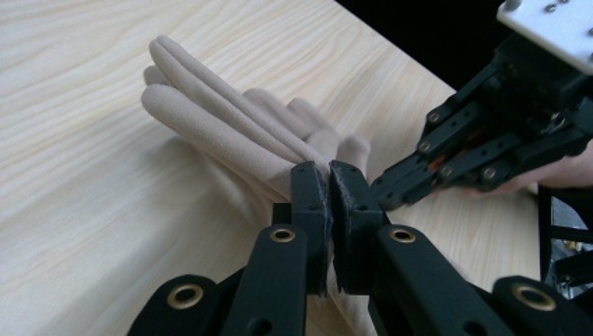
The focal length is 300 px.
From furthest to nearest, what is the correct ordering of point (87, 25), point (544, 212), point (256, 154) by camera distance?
point (544, 212), point (87, 25), point (256, 154)

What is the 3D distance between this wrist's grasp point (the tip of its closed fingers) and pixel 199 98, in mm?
74

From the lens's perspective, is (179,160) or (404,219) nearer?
(179,160)

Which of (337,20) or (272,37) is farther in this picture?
(337,20)

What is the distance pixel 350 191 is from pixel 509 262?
0.228m

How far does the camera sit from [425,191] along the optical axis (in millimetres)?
188

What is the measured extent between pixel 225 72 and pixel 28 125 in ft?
0.422

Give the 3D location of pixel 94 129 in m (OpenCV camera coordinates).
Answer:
(-0.115, -0.022, 0.172)

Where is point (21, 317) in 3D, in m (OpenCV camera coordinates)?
(-0.109, 0.059, 0.120)

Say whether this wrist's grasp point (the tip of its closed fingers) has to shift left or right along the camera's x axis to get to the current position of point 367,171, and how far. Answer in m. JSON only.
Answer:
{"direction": "right", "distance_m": 0.045}

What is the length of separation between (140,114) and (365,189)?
158 mm

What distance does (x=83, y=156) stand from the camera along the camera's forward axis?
0.161 meters

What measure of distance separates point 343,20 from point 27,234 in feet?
1.169

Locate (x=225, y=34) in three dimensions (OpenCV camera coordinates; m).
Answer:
(-0.062, -0.117, 0.265)

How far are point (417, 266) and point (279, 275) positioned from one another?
2.8 centimetres

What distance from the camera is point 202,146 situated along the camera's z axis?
0.139 metres

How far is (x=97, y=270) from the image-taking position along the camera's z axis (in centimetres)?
13.7

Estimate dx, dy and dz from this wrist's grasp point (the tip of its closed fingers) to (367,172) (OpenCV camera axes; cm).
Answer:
(4.5, -0.4, 12.3)

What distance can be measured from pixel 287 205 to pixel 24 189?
0.135 metres

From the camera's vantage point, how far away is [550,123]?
0.164m

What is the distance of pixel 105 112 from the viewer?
0.590ft

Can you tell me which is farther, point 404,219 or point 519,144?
point 404,219

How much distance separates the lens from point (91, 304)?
0.130 metres

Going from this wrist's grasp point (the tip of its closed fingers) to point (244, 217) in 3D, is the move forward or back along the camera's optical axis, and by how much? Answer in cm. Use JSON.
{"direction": "forward", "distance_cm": 6.5}

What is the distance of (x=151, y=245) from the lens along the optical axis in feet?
0.496

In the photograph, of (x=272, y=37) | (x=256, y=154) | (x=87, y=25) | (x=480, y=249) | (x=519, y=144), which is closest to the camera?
(x=256, y=154)

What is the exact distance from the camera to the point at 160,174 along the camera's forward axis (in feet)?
0.566
